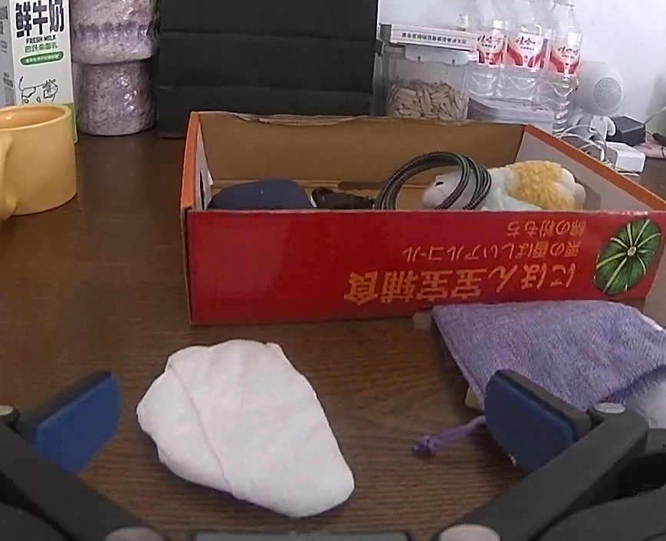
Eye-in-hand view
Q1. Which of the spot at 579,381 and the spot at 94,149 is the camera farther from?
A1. The spot at 94,149

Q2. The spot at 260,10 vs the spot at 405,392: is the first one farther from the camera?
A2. Yes

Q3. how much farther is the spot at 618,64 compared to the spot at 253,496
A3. About 23.1 inches

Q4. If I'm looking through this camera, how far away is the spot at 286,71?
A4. About 25.2 inches

